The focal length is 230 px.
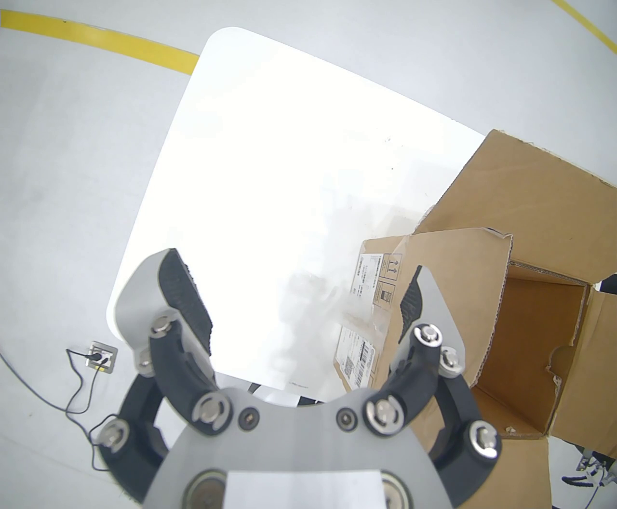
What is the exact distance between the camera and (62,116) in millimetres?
928

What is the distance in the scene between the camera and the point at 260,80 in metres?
0.40

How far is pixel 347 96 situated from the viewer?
0.41 metres

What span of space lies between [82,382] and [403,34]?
2196 mm

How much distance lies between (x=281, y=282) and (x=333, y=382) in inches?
8.39

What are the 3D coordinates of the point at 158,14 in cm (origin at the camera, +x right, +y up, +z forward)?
(-64.4, 109.9, 94.0)

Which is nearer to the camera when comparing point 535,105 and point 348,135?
point 348,135

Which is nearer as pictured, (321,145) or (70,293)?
(321,145)

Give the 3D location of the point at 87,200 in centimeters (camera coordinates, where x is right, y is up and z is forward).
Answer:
(-92.4, 24.1, 95.0)

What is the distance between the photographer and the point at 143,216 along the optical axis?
387mm

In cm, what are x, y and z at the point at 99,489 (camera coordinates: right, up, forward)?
(-96.6, -112.4, 95.6)

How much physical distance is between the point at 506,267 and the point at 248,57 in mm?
498

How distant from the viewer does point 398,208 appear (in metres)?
0.43

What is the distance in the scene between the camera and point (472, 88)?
1.09 meters

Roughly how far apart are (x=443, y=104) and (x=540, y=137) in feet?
2.05

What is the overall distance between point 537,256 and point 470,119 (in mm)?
1200

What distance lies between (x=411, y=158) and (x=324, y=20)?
108.1cm

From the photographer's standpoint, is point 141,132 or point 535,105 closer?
point 141,132

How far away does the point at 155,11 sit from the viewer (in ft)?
3.08

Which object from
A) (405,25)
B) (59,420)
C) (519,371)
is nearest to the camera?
(519,371)

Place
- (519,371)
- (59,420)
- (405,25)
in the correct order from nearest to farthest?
(519,371) → (59,420) → (405,25)

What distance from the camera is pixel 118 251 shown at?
96.5 centimetres

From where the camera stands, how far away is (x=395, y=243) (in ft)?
1.00
